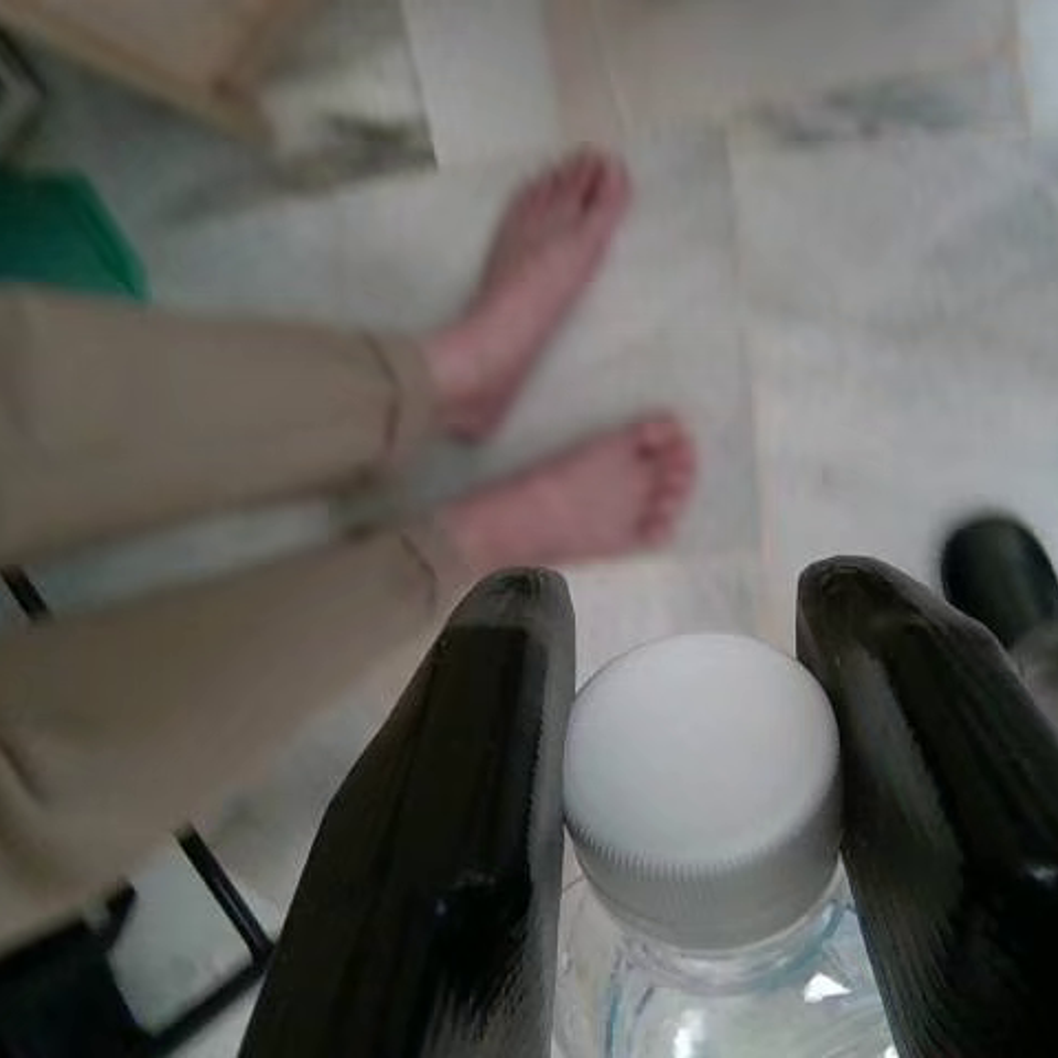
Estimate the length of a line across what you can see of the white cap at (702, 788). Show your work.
Real span: about 3.0 cm
Edge pixels: (702, 635), (702, 948)
Span in the image = 948 - 635 = 313 px
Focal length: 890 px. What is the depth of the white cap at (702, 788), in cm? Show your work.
Distance from the camera = focal length * real span / span in the image = 890 * 3.0 / 313 = 8.5 cm
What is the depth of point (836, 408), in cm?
61.4
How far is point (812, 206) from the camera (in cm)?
61.3
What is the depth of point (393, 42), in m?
0.70
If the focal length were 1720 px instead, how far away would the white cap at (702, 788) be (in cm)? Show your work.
Distance from the camera = focal length * real span / span in the image = 1720 * 3.0 / 313 = 16.5 cm
